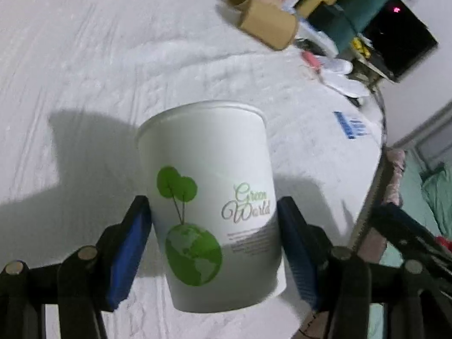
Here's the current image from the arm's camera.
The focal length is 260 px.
Planning a pinch grasp on the white paper cup at <204, 157>: how wide is it? A rough figure will do.
=> 0.05m.
If you measured from the camera, would the white textured cloth at <12, 101> or the white paper cup at <204, 157> be closer?
=> The white paper cup.
